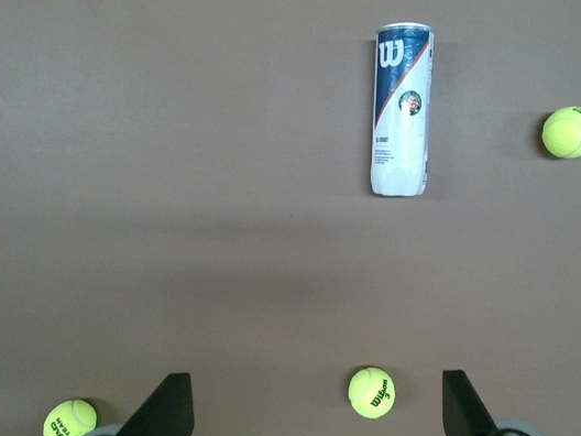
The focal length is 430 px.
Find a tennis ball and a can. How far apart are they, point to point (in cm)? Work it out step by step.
Tennis ball: at (571, 131), depth ≈ 53.7 cm
Can: at (405, 44), depth ≈ 51.2 cm
Offset in the image plane ≈ 23.6 cm
Depth offset = 53.7 - 51.2 = 2.5 cm
Straight-line distance = sqrt(offset in the image plane^2 + depth offset^2) = sqrt(23.6^2 + 2.5^2) = 23.7 cm
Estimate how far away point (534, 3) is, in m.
0.56
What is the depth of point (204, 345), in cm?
65.5
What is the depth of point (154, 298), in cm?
64.6
